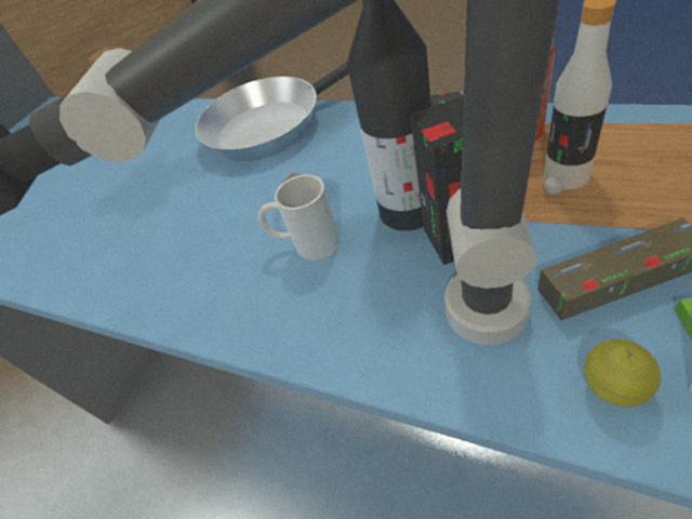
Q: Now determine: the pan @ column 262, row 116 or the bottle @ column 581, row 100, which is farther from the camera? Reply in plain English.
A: In terms of distance to the camera, between the pan @ column 262, row 116 and the bottle @ column 581, row 100 the larger belongs to the pan.
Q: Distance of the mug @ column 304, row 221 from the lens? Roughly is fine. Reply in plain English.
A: The image puts the mug @ column 304, row 221 at a depth of 58 centimetres.
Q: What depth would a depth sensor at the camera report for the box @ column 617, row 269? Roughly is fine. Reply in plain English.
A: The box @ column 617, row 269 has a depth from the camera of 49 centimetres.
